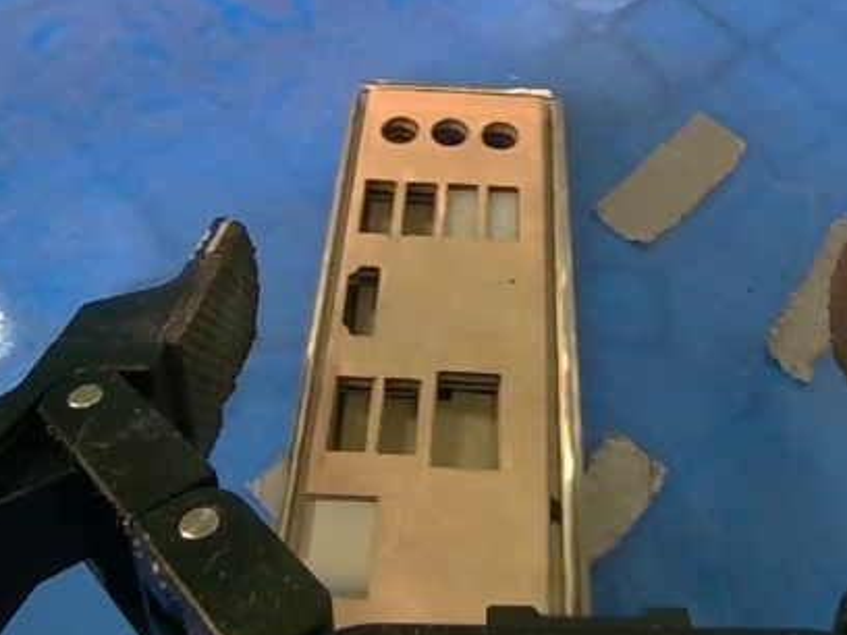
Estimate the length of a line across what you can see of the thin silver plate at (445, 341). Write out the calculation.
Actual size: about 5.0 cm
Edges: (306, 357), (576, 343)
Size in the image = sqrt((576 - 306)^2 + (357 - 343)^2) = 270 px
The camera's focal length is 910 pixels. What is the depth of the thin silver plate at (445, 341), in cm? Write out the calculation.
Distance from the camera = focal length * actual size / size in the image = 910 * 5.0 / 270 = 16.9 cm
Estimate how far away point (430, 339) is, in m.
0.17
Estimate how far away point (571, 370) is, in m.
0.17
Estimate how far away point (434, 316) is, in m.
0.17
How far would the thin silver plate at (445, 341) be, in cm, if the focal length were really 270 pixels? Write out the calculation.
Distance from the camera = focal length * actual size / size in the image = 270 * 5.0 / 270 = 5.0 cm
